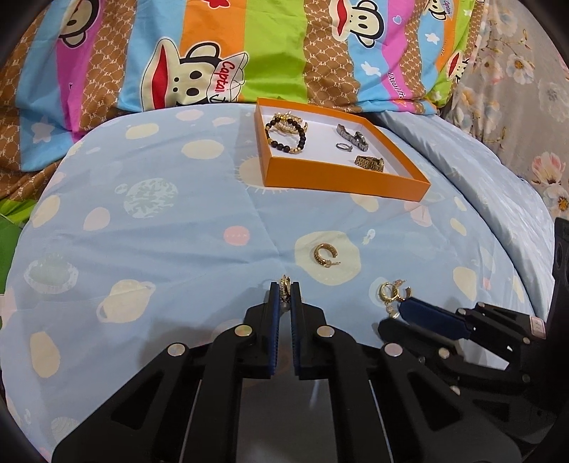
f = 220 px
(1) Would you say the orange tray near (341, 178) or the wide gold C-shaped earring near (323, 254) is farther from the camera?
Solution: The orange tray is further away.
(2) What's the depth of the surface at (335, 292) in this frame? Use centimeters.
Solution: Looks like 14.3 centimetres.
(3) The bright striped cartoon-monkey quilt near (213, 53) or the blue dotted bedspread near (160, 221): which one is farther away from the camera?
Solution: The more distant is the bright striped cartoon-monkey quilt.
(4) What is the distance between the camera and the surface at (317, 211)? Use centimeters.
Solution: Looks like 19.2 centimetres.
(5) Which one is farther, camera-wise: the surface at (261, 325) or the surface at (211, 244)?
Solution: Probably the surface at (211, 244).
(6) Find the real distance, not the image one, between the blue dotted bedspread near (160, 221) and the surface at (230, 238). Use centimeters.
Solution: I get 5.8 centimetres.
